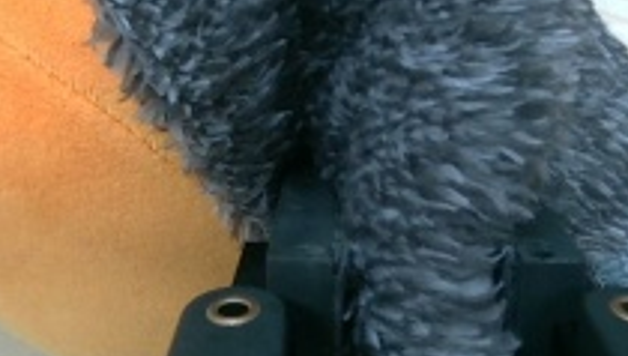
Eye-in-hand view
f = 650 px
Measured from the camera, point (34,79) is 0.091 m away.
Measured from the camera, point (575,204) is 0.098 m away.
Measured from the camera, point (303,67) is 0.085 m away.
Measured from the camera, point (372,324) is 0.076 m away.
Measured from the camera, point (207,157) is 0.085 m away.
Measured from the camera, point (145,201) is 0.092 m away.
